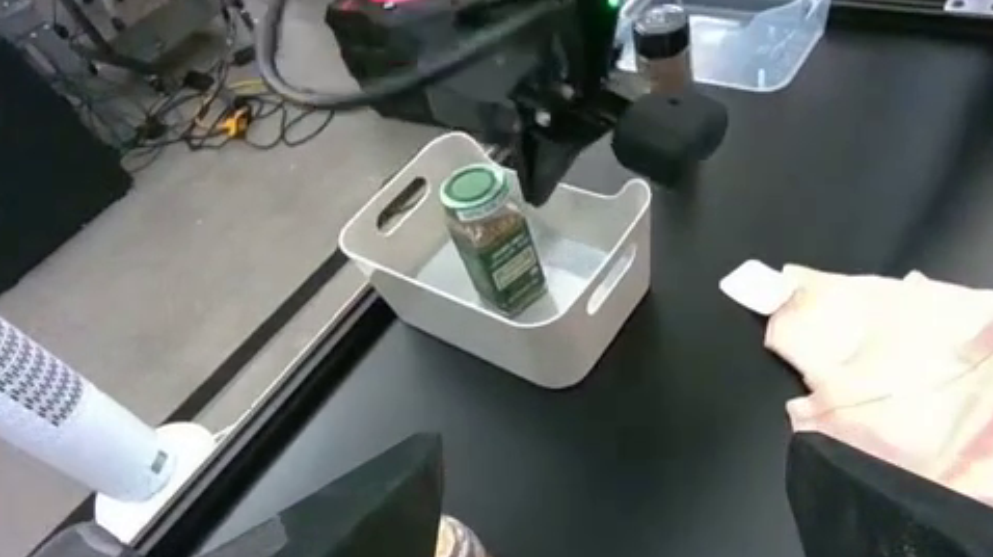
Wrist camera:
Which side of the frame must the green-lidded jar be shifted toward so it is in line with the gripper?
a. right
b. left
a.
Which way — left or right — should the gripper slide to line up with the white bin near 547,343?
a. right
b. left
b.
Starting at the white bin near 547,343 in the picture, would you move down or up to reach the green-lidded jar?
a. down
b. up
b.
